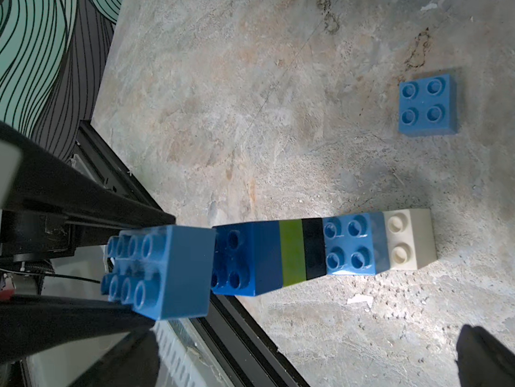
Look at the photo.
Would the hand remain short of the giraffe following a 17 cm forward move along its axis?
No.

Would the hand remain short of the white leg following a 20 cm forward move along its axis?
No.

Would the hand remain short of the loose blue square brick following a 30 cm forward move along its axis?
No.

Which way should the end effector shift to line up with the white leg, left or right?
right

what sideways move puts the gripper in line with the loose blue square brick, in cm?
7.6 right

